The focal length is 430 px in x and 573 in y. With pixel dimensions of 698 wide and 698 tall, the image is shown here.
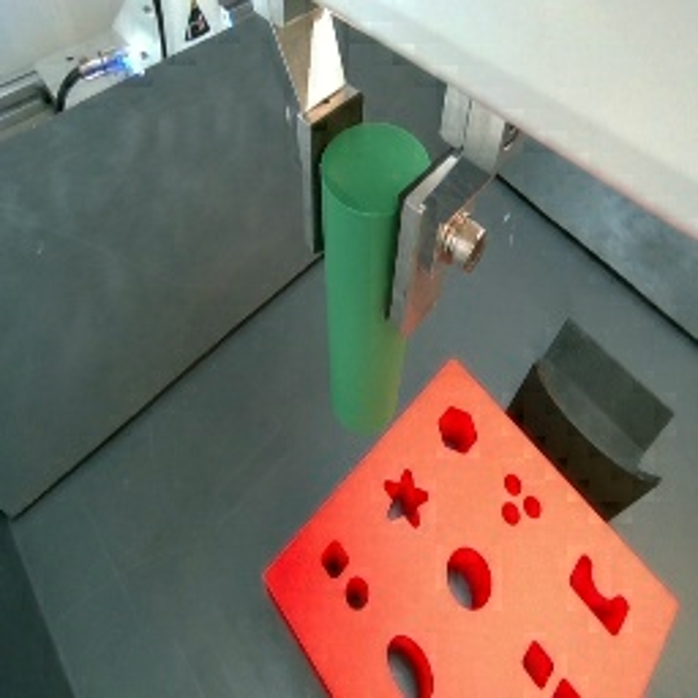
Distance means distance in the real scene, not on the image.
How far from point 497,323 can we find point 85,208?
431 millimetres

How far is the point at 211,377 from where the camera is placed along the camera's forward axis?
0.444m

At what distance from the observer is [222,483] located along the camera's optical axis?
1.304ft

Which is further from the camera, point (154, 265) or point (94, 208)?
point (154, 265)

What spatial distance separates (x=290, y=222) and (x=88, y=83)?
14.77 inches

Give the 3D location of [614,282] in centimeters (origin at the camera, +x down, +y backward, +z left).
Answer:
(-6.6, -53.2, -34.5)

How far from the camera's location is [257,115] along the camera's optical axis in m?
0.455

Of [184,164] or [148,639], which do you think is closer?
[148,639]

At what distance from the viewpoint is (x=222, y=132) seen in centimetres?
43.7

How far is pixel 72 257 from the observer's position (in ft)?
1.234

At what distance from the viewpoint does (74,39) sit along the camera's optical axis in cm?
66.3

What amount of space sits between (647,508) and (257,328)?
1.364ft

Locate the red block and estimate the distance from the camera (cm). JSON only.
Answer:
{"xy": [494, 560], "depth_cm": 33.2}

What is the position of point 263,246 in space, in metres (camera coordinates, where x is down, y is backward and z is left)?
(-0.087, -0.473, 0.086)

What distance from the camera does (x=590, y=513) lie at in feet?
1.154

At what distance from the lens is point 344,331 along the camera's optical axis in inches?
5.97

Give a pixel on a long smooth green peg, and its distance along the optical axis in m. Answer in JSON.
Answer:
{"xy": [363, 306], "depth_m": 0.140}

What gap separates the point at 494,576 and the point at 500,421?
0.104 metres

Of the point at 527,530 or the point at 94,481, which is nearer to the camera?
the point at 527,530
